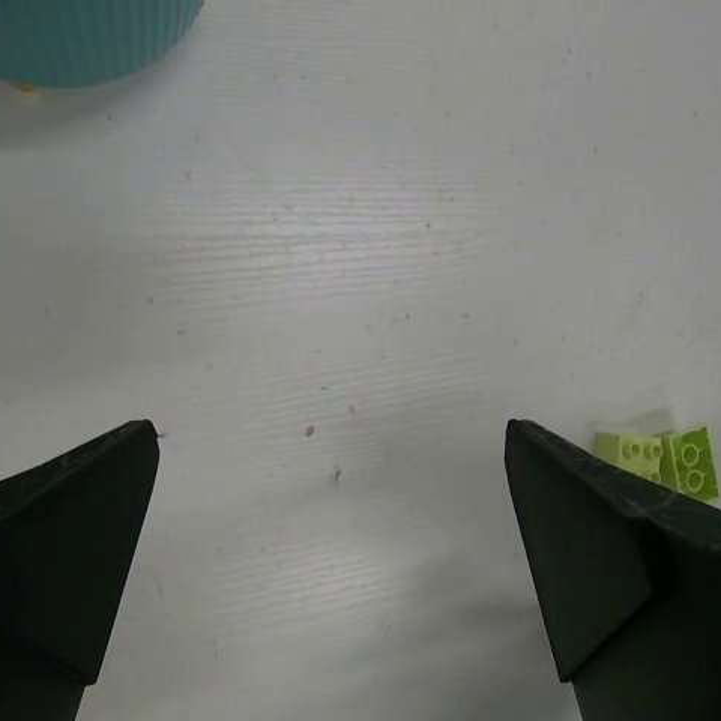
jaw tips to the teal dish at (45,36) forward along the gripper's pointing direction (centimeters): 12.9
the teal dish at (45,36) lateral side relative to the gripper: left
